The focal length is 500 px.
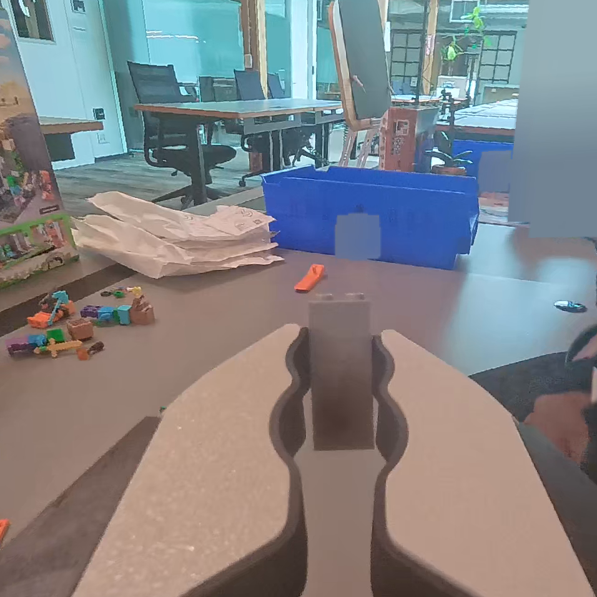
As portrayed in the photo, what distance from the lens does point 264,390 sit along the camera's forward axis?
10.0cm

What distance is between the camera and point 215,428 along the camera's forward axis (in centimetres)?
9.0

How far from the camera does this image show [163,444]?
8.7 cm

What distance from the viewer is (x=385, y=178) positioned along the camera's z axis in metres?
0.858

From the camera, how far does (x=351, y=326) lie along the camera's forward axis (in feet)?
0.411

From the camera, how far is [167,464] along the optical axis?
0.270 ft

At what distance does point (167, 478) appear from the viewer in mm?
79

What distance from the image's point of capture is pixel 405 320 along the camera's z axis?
514 millimetres

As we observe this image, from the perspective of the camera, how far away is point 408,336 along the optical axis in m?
0.480
